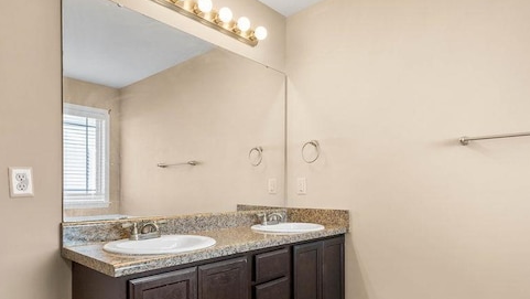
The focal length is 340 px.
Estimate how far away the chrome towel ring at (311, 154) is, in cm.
242.5
